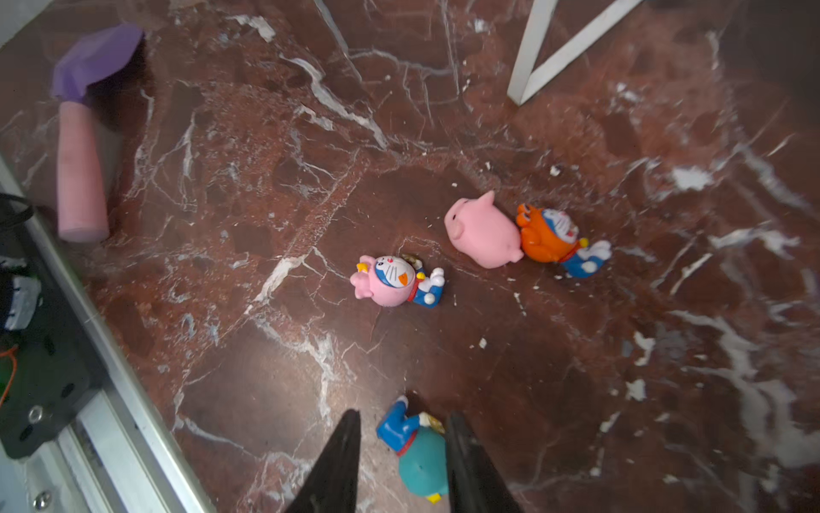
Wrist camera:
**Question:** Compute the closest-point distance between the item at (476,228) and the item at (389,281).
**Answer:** Approximately 16 millimeters

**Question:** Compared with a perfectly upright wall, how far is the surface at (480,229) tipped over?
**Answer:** Approximately 76 deg

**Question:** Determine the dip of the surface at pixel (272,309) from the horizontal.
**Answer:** Approximately 0 deg

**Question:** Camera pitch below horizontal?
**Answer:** Approximately 76 deg

